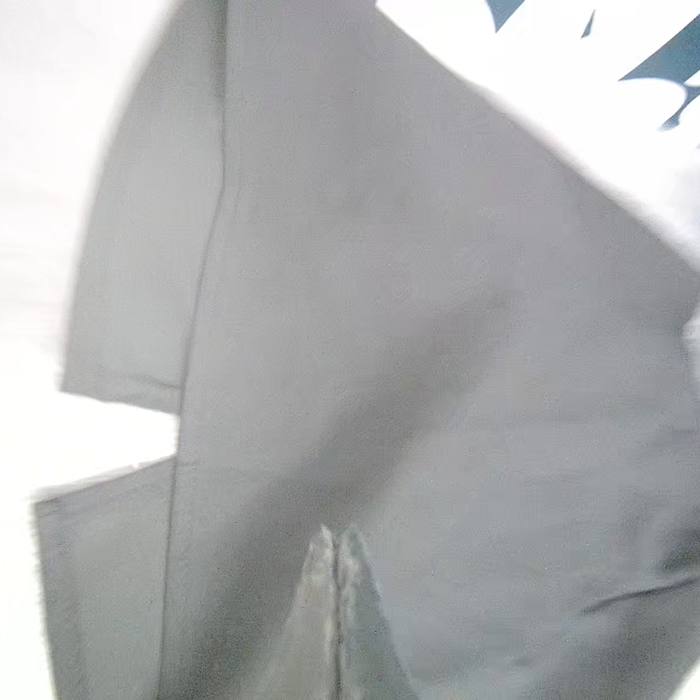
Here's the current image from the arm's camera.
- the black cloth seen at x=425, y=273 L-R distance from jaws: right 0.056 m
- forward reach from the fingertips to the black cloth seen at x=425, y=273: 0.152 m
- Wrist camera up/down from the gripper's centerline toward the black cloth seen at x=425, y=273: up
